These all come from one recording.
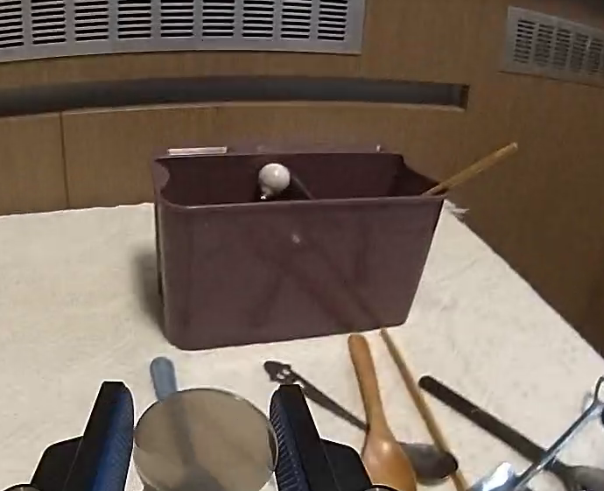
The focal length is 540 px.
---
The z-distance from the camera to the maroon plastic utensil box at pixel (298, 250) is 32 centimeters.
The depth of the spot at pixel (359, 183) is 40 centimeters.
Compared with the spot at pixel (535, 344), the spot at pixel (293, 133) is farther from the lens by 15 centimeters.
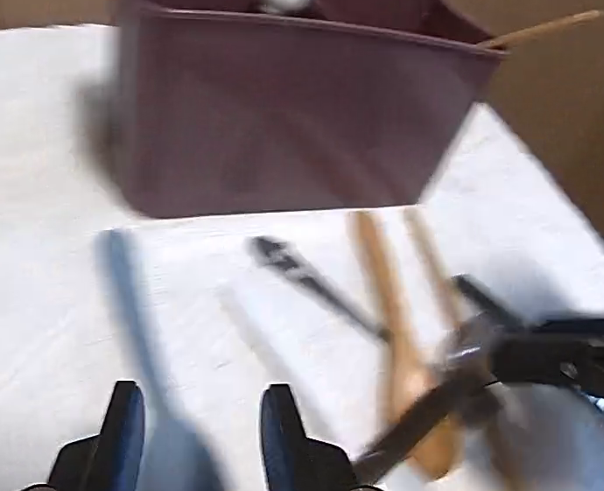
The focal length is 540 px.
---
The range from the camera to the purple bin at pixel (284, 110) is 22 centimeters.
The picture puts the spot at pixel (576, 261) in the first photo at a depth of 84 centimeters.
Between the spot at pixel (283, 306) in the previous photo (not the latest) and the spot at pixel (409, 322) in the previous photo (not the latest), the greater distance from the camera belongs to the spot at pixel (409, 322) in the previous photo (not the latest).
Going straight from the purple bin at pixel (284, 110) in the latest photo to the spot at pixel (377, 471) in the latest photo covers 15 centimeters.
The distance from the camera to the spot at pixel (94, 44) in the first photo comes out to 42 centimeters.
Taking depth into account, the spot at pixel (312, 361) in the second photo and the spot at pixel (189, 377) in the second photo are 5 centimeters apart.
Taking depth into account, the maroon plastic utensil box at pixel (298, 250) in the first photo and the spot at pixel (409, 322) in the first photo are 12 centimeters apart.
